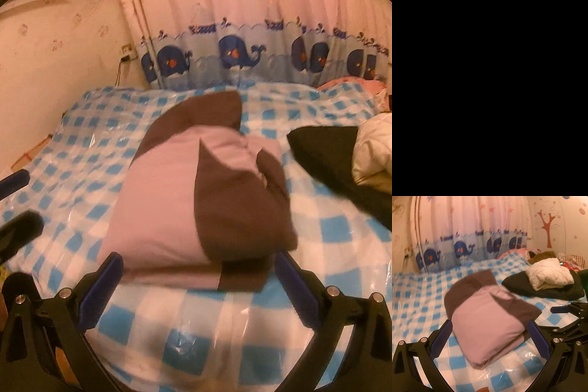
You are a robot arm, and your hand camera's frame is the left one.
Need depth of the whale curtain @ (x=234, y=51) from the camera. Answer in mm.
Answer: 774 mm
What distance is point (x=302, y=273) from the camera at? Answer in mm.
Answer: 82 mm
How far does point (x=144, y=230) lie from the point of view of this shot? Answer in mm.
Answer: 213 mm
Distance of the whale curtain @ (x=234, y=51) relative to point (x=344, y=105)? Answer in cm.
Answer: 63.7 cm
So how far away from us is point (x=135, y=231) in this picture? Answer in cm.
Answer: 21.8 cm
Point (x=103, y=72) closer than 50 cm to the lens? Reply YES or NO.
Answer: NO
